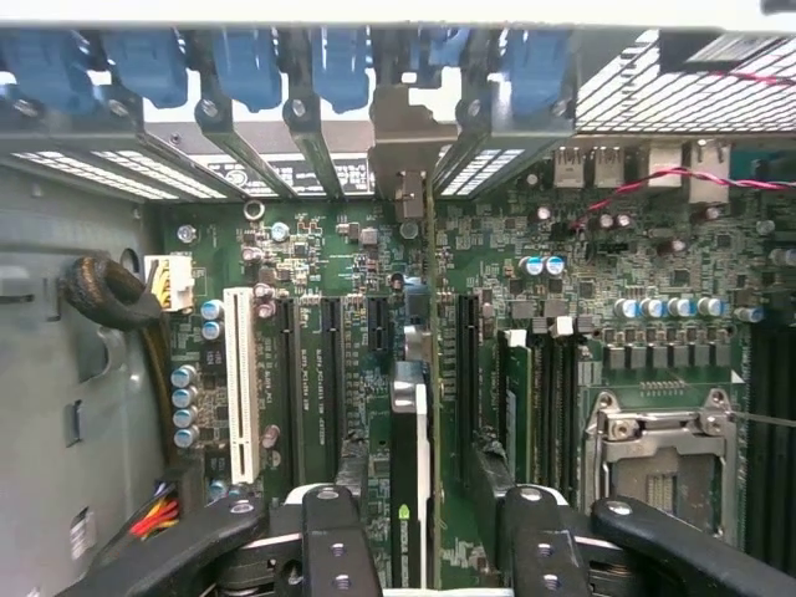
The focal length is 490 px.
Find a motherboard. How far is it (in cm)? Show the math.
Pixel: (590, 328)
Edges: (173, 401), (749, 365)
Span in the image = sqrt((749 - 173)^2 + (401 - 365)^2) = 577 px
True span: about 27.2 cm
Distance = focal length * true span / span in the image = 490 * 27.2 / 577 = 23.1 cm
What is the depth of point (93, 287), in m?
0.158
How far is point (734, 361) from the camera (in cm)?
23.5
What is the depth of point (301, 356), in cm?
22.4
